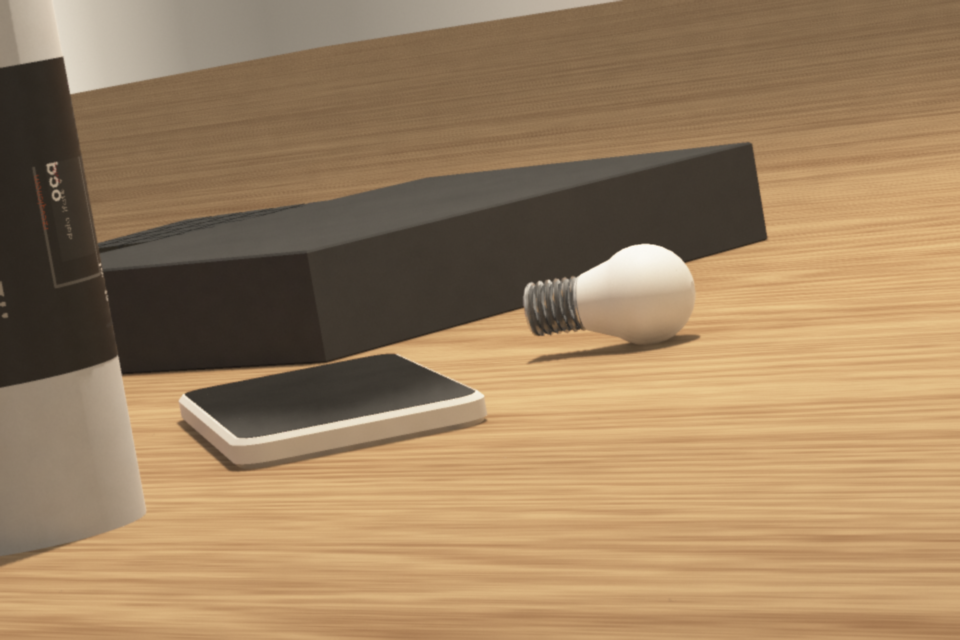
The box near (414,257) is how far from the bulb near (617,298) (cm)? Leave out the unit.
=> 15.7
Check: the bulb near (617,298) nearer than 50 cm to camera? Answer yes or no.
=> No
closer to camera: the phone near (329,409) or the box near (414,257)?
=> phone
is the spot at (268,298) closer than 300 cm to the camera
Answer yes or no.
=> Yes
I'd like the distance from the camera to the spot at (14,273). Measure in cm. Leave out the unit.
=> 80.5
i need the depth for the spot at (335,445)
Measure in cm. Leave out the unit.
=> 88.7
